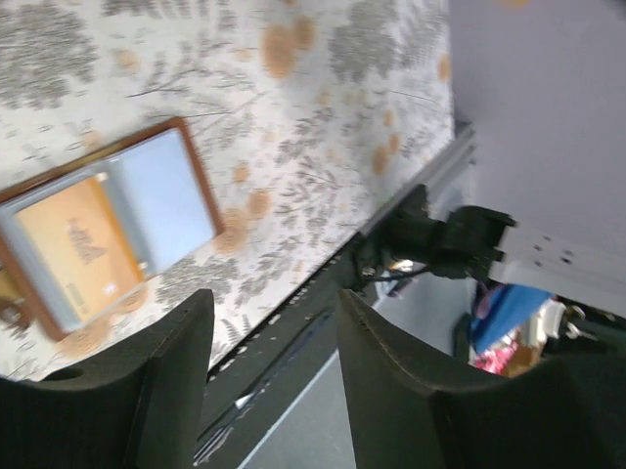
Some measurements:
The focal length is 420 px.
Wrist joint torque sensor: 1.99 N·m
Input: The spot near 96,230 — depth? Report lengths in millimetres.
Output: 269
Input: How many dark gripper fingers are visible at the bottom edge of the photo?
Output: There are two dark gripper fingers visible.
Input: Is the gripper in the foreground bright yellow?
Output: No, it is black.
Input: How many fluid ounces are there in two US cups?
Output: 16 fluid ounces
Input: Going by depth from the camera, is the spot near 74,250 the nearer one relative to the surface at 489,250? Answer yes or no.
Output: Yes.
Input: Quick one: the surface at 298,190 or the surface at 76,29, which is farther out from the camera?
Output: surface at 298,190
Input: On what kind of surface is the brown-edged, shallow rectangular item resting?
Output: A pale surface with a floral pattern
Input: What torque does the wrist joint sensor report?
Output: 1.99 N·m
